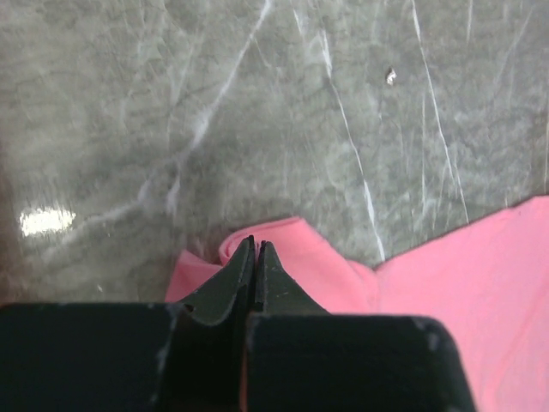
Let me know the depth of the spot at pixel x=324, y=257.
227mm.

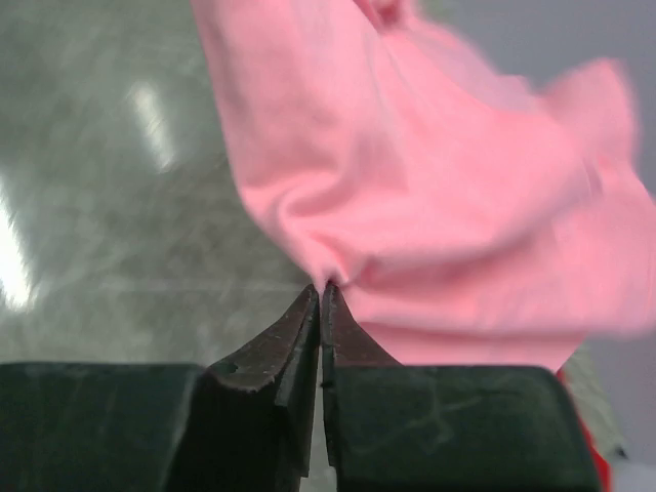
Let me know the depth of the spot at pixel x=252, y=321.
441mm.

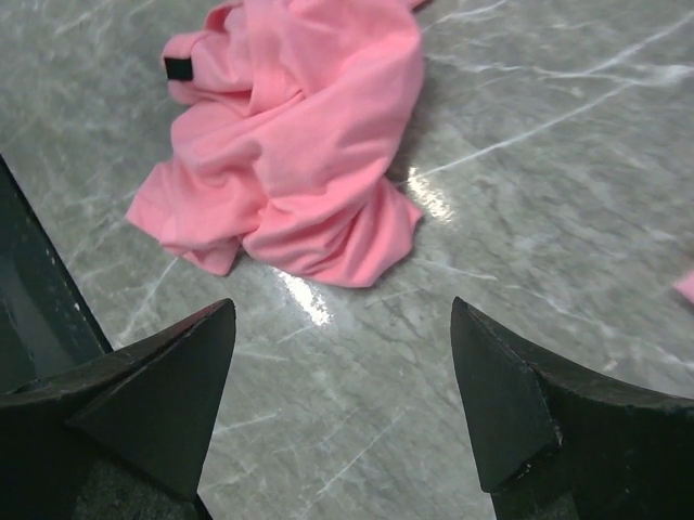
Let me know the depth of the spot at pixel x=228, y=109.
303mm.

